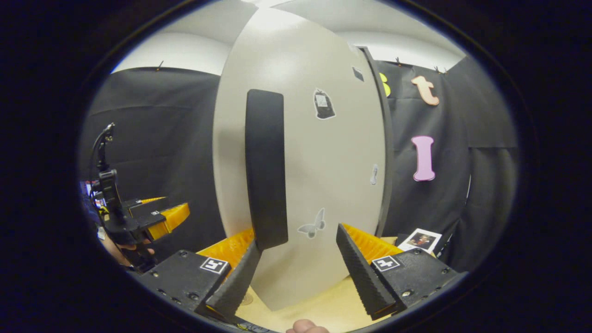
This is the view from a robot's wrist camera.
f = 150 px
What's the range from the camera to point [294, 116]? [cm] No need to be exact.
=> 15 centimeters
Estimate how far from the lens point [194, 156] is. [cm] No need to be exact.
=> 68 centimeters
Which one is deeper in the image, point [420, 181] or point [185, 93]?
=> point [185, 93]
